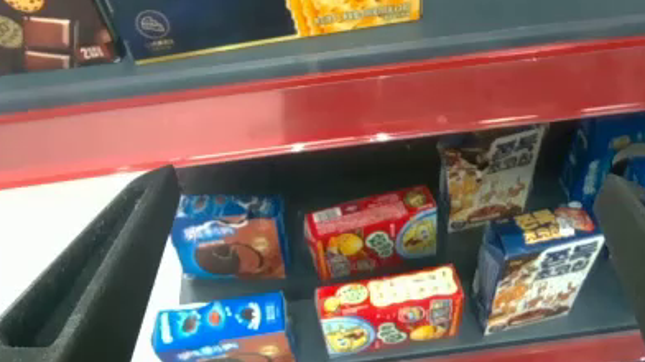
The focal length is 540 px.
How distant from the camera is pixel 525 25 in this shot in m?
0.28

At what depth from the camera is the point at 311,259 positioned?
2.162 ft

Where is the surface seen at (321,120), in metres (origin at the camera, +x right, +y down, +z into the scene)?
(0.001, -0.031, 0.285)

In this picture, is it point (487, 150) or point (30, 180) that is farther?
point (487, 150)

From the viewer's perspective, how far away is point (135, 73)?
0.29m

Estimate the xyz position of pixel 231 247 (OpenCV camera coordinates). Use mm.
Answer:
(-99, 74, 606)

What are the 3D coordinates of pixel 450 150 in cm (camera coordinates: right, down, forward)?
(13.9, -3.3, 58.3)

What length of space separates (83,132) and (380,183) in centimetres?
40.6

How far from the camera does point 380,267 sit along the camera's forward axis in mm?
638

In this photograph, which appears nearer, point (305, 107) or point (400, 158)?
point (305, 107)

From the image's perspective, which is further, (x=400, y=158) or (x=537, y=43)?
(x=400, y=158)

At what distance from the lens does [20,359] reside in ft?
0.25

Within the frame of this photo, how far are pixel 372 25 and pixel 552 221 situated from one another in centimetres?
31.0

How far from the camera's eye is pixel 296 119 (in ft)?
0.93

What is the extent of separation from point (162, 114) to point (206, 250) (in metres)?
0.35

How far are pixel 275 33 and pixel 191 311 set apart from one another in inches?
13.77

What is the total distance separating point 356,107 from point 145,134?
0.357 ft

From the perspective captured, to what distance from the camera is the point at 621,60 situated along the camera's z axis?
0.28m

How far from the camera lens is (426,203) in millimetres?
595

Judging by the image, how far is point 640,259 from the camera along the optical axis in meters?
0.10

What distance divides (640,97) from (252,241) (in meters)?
0.41
